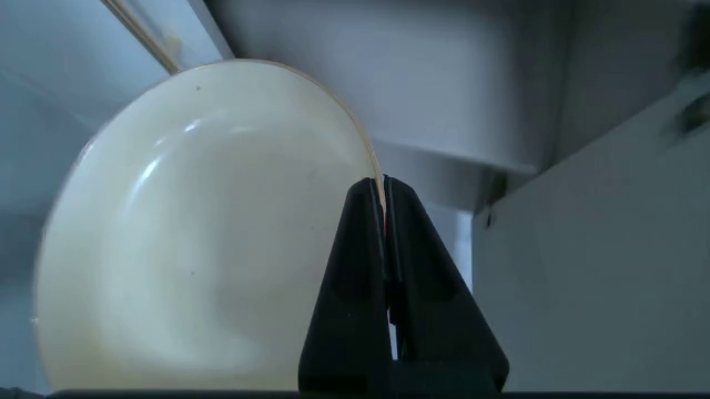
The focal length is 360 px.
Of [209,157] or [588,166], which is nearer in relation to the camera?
[209,157]

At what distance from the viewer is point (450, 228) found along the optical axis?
0.85 metres

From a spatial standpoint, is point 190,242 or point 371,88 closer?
point 190,242

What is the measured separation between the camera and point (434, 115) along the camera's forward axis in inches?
20.87

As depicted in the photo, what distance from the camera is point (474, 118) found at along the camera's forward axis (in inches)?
20.46

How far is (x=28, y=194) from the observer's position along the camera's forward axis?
2.199ft

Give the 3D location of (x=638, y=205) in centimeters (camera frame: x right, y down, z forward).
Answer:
(23.9, 0.6, 30.2)

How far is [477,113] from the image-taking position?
0.52 meters

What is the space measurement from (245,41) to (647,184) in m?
0.55

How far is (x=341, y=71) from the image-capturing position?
55.2cm

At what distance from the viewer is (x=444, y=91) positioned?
527 mm

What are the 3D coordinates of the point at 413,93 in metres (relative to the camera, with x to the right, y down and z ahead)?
(0.087, -0.155, 0.538)

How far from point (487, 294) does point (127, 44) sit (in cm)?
63.4

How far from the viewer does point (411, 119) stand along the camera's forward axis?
0.53 metres

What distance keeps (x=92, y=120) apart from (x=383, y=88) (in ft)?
1.88

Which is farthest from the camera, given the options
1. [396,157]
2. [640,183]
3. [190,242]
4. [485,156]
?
[396,157]

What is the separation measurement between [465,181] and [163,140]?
26.60 inches
